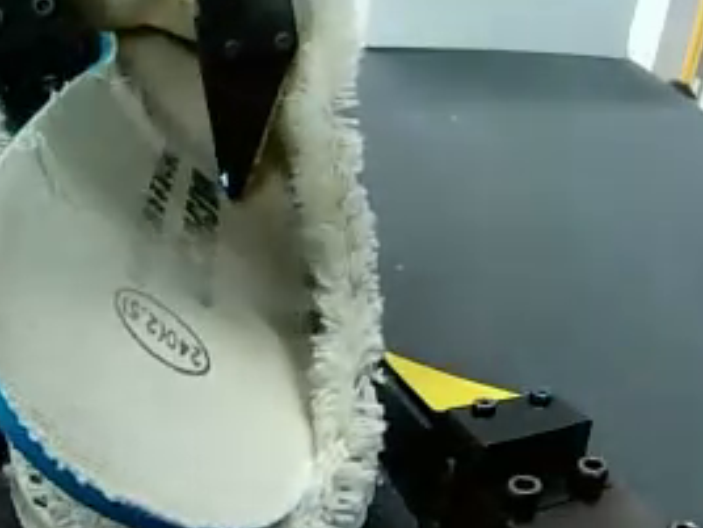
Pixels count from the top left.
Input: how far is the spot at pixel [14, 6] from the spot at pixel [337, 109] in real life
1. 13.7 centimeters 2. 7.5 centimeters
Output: 2
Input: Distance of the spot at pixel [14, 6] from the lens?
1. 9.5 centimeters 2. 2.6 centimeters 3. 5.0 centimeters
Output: 1
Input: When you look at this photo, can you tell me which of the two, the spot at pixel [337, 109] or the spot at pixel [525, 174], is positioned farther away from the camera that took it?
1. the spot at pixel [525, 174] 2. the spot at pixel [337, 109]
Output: 1
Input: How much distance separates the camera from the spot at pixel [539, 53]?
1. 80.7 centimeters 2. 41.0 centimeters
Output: 2
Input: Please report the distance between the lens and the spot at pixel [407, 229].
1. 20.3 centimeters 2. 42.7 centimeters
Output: 1
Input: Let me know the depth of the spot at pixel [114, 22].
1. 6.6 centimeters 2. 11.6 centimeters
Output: 2
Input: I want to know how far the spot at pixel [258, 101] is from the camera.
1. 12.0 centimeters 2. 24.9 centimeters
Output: 1
